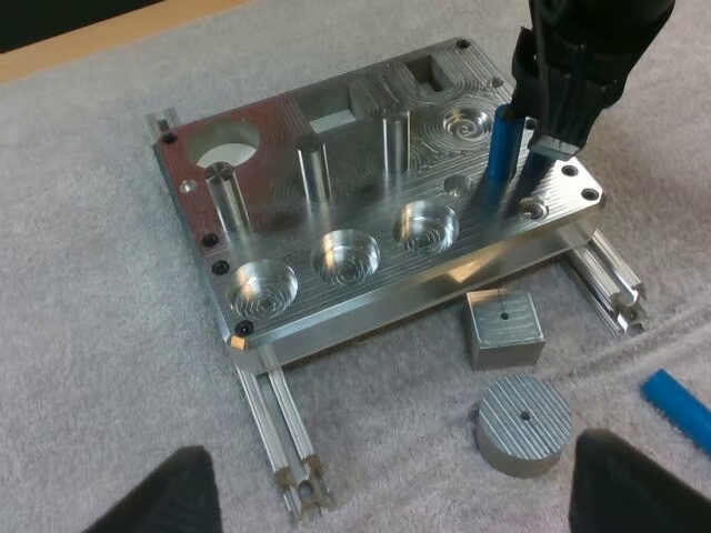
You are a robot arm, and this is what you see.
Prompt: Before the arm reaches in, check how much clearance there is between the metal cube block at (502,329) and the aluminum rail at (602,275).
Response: 0.045 meters

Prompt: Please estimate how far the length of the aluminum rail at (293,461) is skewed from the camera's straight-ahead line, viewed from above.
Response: 19°

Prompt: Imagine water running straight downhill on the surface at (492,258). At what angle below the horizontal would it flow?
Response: 85°

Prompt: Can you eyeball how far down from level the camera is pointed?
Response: 55°

